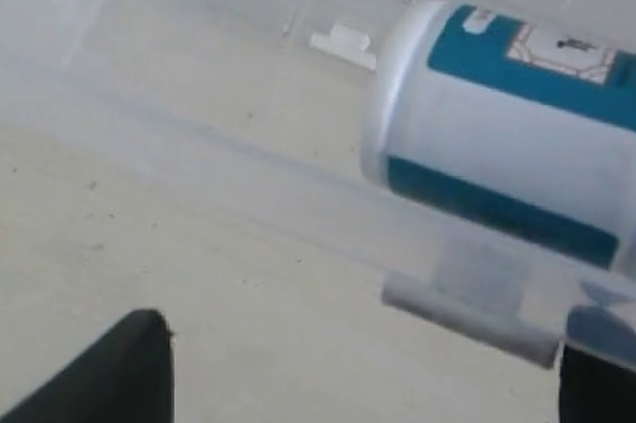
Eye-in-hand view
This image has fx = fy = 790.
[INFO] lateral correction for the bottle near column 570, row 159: right: 2.3 cm
